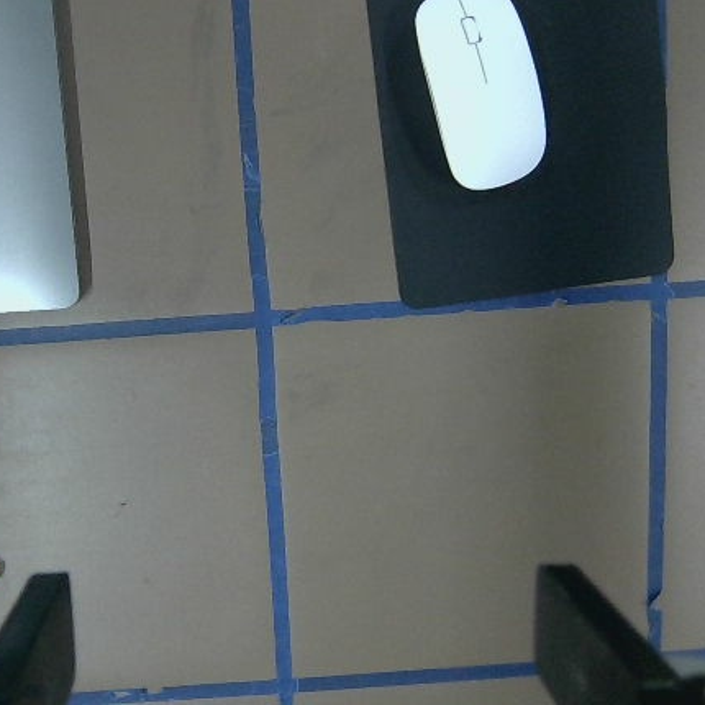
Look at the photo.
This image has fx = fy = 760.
**Question:** Check: the mouse lies to the left of the end effector? Return a boolean.
**Answer:** False

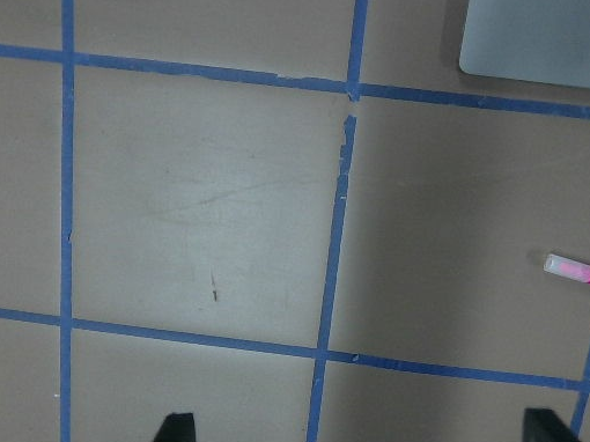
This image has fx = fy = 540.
**Question:** Check: the notebook at (577, 7) lies to the left of the end effector? Return a boolean.
**Answer:** False

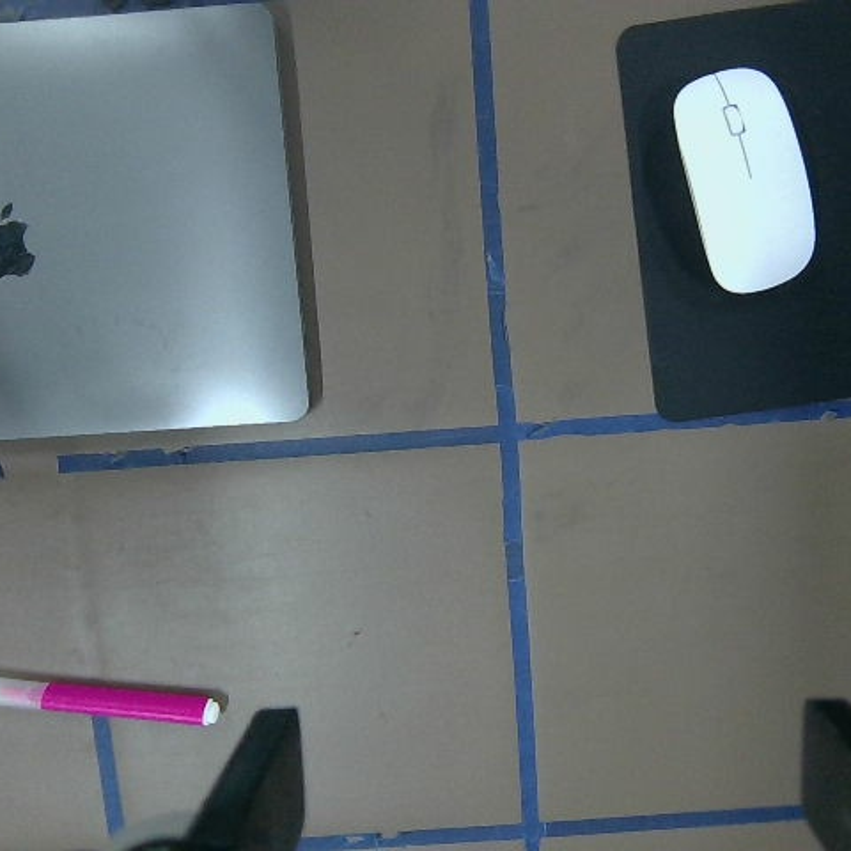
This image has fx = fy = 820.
**Question:** Check: the pen lies to the left of the end effector? Return a boolean.
**Answer:** True

